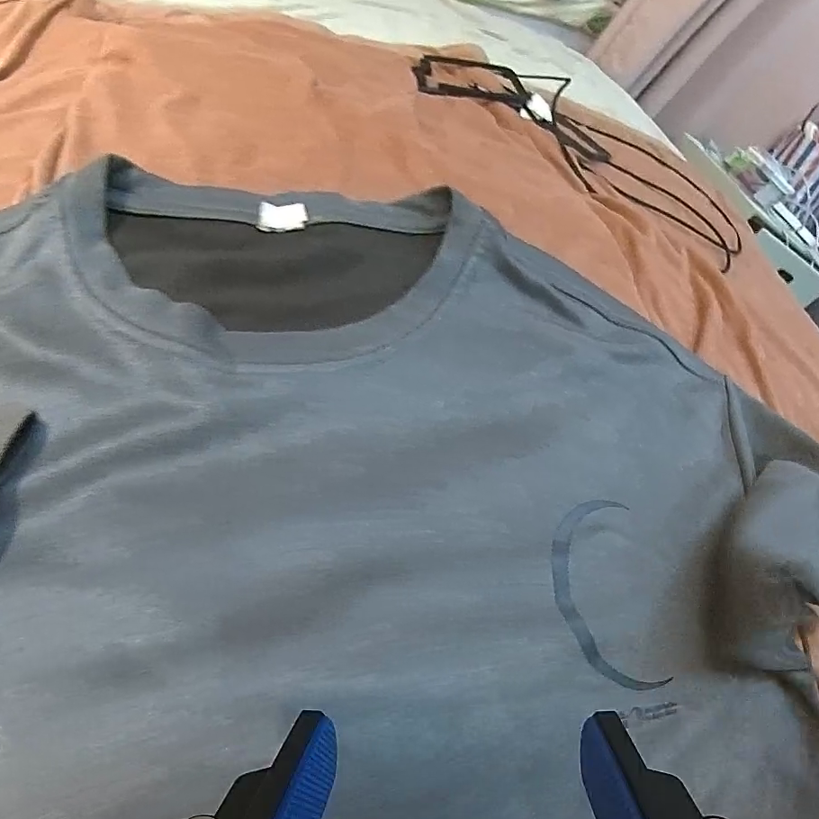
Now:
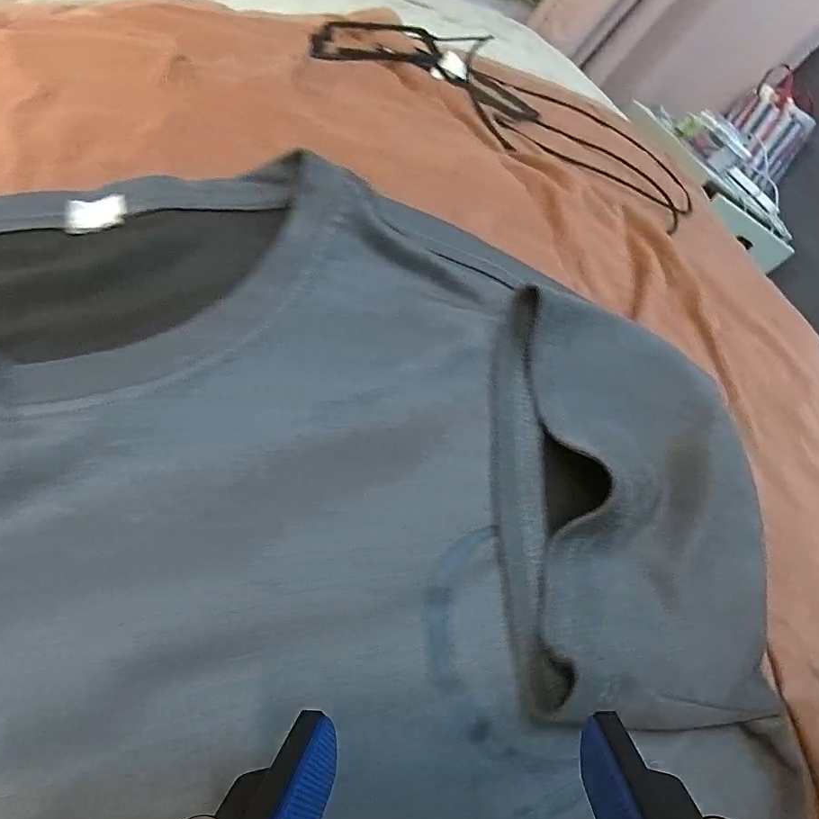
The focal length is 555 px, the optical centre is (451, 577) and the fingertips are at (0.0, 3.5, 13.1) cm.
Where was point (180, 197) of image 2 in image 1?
[349, 213]
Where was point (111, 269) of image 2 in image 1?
[296, 265]
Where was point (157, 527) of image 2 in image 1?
[350, 472]
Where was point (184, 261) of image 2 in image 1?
[357, 268]
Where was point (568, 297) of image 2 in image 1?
[648, 328]
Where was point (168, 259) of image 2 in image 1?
[343, 264]
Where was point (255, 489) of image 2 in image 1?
[423, 452]
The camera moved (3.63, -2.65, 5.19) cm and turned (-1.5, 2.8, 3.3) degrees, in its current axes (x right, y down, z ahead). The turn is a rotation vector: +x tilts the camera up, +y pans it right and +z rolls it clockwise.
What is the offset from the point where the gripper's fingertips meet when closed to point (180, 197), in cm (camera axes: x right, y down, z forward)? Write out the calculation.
Same point in image 1: (349, 213)
Lens distortion: too large to triangulate
Depth ≈ 15.8 cm
Right of the camera ≈ -10.5 cm
Down from the camera ≈ -14.7 cm
From the fingertips = (right, down, depth) - fingertips = (-10.5, -14.7, 15.8) - (0.0, 3.5, 13.1) = (-10.5, -18.2, 2.7) cm
Between the fingers? no
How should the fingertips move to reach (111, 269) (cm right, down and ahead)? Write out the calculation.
Same point in image 1: (296, 265)
Lens distortion: too large to triangulate
Depth ≈ 14.4 cm
Right of the camera ≈ -11.8 cm
Down from the camera ≈ -10.7 cm
From the fingertips = (right, down, depth) - fingertips = (-11.8, -10.7, 14.4) - (0.0, 3.5, 13.1) = (-11.8, -14.2, 1.3) cm
Between the fingers? no
